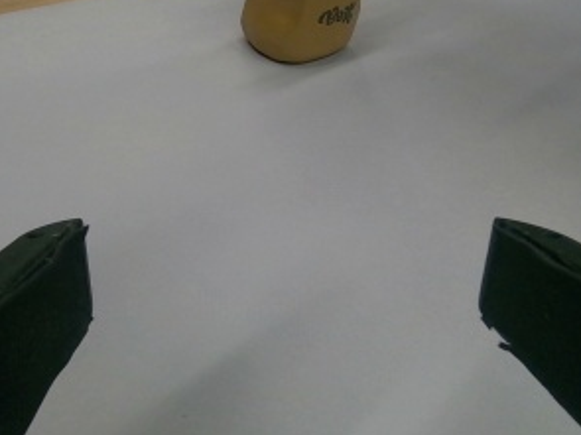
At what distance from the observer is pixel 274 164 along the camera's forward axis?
226mm

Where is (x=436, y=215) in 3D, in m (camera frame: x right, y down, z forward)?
(0.070, -0.001, 0.216)

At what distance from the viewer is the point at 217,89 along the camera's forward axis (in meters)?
0.27

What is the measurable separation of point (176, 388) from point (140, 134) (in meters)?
0.14

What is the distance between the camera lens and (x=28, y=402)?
2.50 inches

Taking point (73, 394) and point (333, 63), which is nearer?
point (73, 394)

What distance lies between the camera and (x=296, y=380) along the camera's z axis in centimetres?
14.8

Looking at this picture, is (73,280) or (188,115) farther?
(188,115)

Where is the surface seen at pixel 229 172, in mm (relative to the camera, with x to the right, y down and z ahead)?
(-32, -23, 216)

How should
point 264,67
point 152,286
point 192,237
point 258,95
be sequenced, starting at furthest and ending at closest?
point 264,67
point 258,95
point 192,237
point 152,286

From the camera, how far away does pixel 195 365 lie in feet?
0.48

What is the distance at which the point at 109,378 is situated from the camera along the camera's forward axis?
0.450 feet

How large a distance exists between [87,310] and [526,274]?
0.09 metres

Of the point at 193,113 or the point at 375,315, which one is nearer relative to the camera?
the point at 375,315

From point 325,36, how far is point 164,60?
0.11 metres

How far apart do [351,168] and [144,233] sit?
0.11 metres

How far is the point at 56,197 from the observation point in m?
0.19

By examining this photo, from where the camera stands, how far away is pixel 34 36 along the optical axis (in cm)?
28.7

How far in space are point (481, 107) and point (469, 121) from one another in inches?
0.88

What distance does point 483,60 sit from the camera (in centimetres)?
34.7

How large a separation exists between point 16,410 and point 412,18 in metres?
0.42

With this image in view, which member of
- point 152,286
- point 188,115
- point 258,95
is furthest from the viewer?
point 258,95

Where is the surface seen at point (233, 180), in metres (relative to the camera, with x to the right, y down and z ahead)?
(-0.029, -0.019, 0.213)
